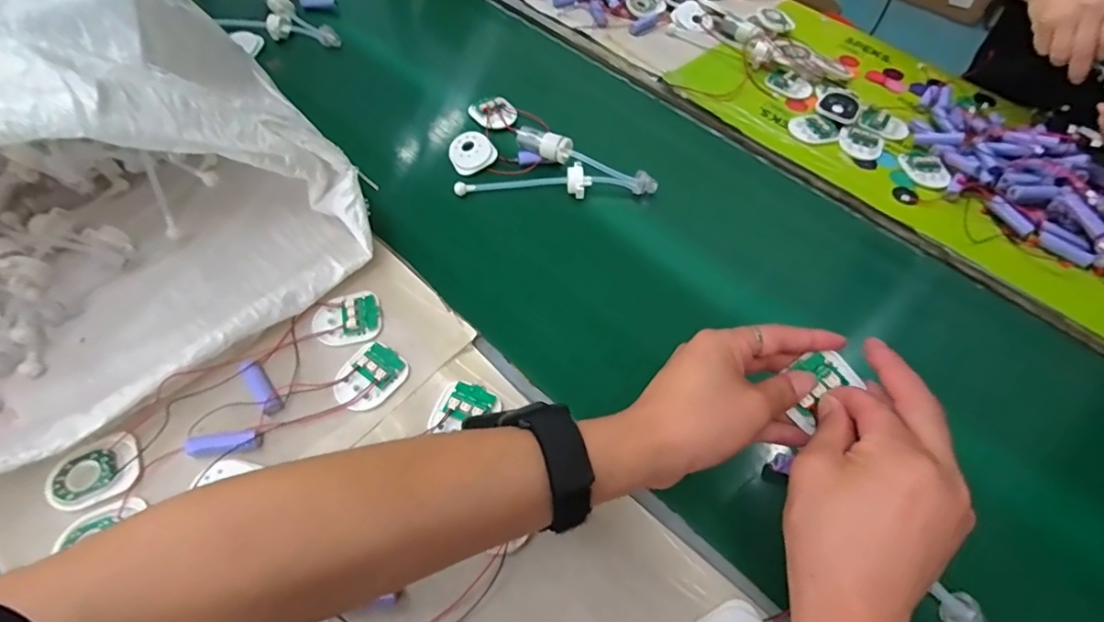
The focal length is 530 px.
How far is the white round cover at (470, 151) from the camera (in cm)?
58.6
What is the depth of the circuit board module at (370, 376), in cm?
42.5
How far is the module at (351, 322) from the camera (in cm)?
45.4
